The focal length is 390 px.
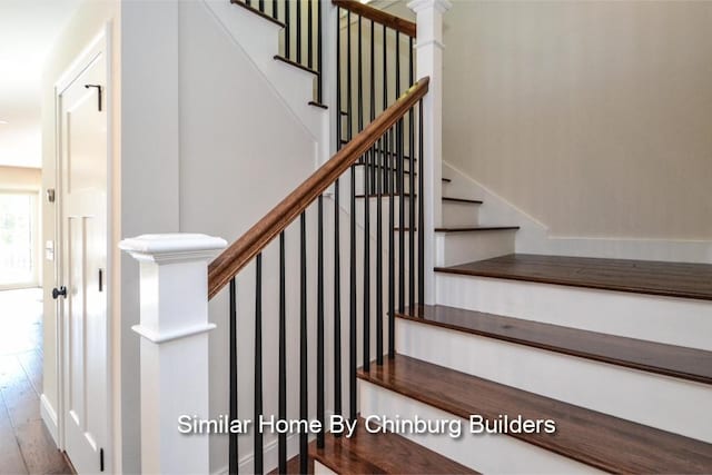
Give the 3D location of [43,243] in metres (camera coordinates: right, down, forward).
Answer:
(-2.27, 0.04, 2.83)

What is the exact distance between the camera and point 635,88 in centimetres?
226

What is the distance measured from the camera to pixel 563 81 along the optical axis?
2533 mm

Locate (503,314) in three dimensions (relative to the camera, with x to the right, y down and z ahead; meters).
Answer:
(0.60, 0.31, 1.59)

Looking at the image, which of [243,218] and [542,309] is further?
[243,218]

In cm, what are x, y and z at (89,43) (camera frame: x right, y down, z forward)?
(-117, -85, 171)

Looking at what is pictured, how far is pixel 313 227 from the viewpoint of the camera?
2178mm

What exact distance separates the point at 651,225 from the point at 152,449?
2.62 metres

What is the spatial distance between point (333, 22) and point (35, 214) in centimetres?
861

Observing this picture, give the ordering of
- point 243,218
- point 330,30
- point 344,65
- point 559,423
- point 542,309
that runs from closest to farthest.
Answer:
point 559,423
point 542,309
point 243,218
point 330,30
point 344,65

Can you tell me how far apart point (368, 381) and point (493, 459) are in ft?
1.52

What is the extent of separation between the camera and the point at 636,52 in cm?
226

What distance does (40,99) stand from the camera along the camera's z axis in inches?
130

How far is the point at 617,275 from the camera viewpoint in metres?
1.62

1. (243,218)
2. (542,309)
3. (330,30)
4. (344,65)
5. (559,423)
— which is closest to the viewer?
(559,423)

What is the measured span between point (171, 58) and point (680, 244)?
8.89 feet

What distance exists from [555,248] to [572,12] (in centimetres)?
151

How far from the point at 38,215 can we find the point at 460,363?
9496 mm

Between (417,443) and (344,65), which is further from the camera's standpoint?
(344,65)

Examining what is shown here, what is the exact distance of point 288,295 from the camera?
82.1 inches

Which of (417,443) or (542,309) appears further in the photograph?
(542,309)

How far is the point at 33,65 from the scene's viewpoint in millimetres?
2572

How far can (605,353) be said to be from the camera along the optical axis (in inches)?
46.1
